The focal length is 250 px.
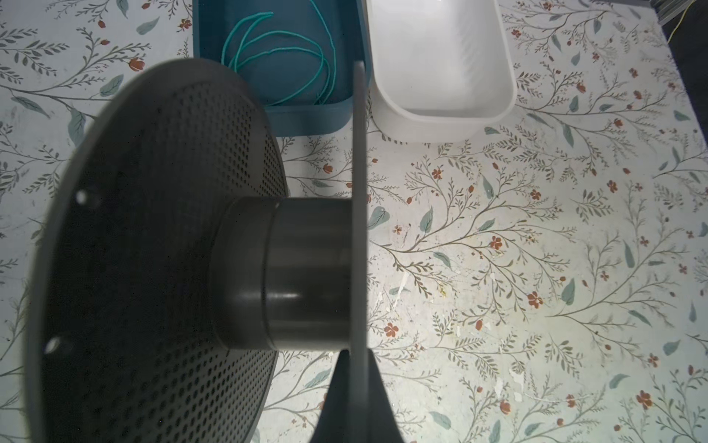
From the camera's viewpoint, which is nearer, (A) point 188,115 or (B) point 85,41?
(A) point 188,115

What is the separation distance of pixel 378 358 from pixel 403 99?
0.291 m

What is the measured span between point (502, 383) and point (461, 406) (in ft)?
0.175

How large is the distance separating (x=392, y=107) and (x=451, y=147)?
118 millimetres

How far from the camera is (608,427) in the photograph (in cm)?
27.6

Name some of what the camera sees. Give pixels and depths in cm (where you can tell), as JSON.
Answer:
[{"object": "teal cable", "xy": [282, 45]}, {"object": "teal bin", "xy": [306, 112], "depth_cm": 23.6}, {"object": "black spool", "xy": [306, 268]}]

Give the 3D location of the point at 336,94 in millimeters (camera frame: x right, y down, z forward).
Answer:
(-22, -146, 306)

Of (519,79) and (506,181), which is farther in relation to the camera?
(519,79)

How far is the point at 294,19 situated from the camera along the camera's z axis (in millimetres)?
324

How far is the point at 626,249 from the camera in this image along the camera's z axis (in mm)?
332

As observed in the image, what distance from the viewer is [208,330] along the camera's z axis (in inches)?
3.66

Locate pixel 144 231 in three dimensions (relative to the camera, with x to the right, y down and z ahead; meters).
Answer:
(-0.059, 0.003, 0.070)

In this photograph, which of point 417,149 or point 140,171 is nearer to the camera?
point 140,171

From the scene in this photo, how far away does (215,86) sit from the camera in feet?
0.323

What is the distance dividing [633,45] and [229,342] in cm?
69.8

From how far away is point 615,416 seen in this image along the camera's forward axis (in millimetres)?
280

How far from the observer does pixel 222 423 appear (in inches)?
3.88

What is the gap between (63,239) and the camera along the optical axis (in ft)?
0.174
